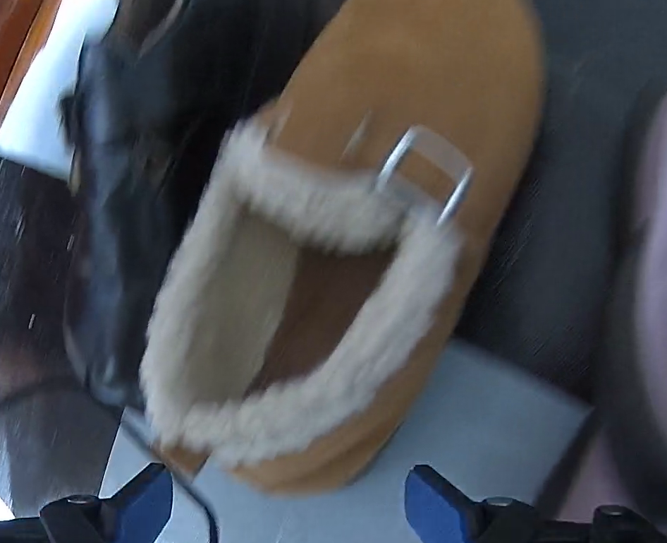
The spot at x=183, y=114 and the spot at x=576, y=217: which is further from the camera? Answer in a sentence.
Checking the spot at x=183, y=114 against the spot at x=576, y=217, the farther from the camera turns out to be the spot at x=183, y=114.
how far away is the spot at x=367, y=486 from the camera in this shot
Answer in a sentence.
The depth of the spot at x=367, y=486 is 24.9 centimeters.
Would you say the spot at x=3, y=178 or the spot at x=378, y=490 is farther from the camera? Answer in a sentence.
Of the spot at x=3, y=178 and the spot at x=378, y=490, the one farther from the camera is the spot at x=3, y=178.
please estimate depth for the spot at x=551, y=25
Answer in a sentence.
In camera coordinates, the spot at x=551, y=25 has a depth of 24.4 centimeters.
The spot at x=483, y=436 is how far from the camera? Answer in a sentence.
Along the camera's viewing axis, the spot at x=483, y=436 is 23.1 centimeters out.
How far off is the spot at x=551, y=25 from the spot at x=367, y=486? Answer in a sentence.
distance from the spot at x=367, y=486 to the spot at x=551, y=25 is roughly 26.2 centimeters
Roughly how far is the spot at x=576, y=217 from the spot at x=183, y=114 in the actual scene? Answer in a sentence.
Between the spot at x=576, y=217 and the spot at x=183, y=114, the distance is 21.0 centimeters.
